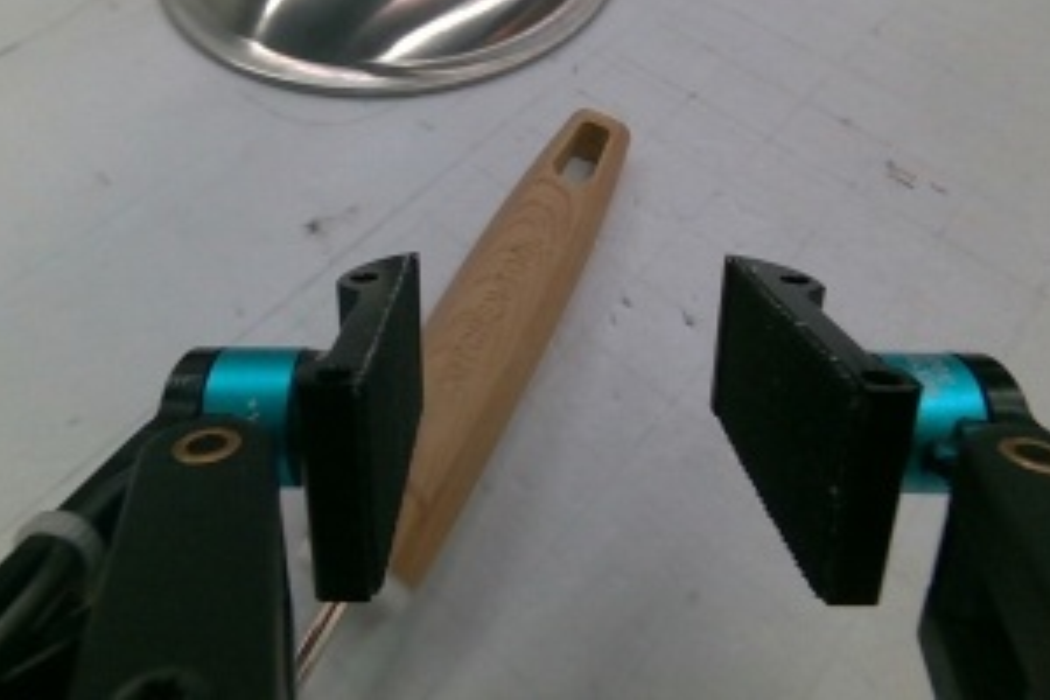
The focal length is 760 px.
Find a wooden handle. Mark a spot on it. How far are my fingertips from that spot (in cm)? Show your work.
Where the fingertips would meet: at (562, 330), depth ≈ 11.4 cm
Wooden handle: at (495, 320), depth ≈ 14.8 cm
Ahead = object depth - fingertip depth = 14.8 - 11.4 = 3.4 cm
Right of the fingertips ≈ -1.0 cm
Down from the fingertips ≈ 0.0 cm
Total distance = sqrt(ahead^2 + right^2 + down^2) = sqrt(3.4^2 + (-1.0)^2 + 0.0^2) = 3.5 cm
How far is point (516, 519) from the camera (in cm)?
14.3
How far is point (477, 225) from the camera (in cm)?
18.3
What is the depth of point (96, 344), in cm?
16.3
